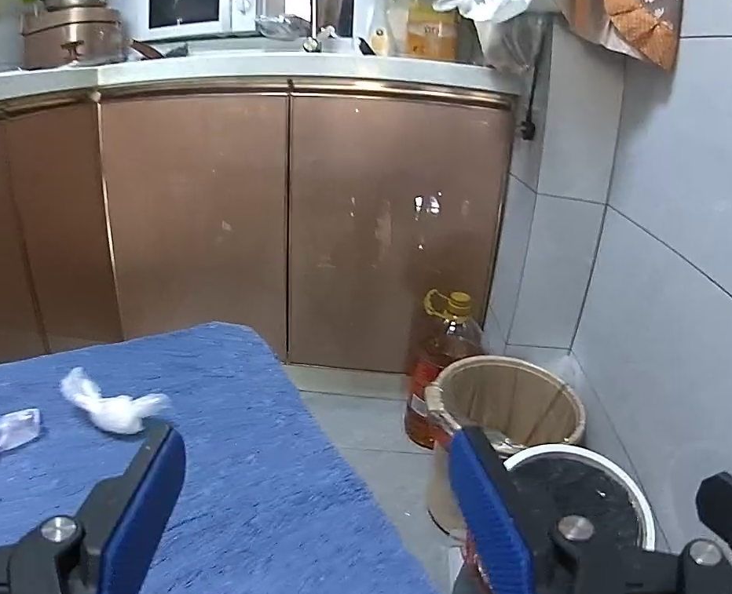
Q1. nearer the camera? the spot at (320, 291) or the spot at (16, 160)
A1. the spot at (16, 160)

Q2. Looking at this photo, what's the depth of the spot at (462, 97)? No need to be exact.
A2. approx. 885 mm

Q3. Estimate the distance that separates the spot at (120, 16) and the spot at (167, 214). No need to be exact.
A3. approx. 867 mm

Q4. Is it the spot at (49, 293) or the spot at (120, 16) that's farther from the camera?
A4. the spot at (120, 16)

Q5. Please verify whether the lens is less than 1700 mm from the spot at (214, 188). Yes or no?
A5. yes

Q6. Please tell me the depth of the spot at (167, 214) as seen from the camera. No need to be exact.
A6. approx. 1009 mm

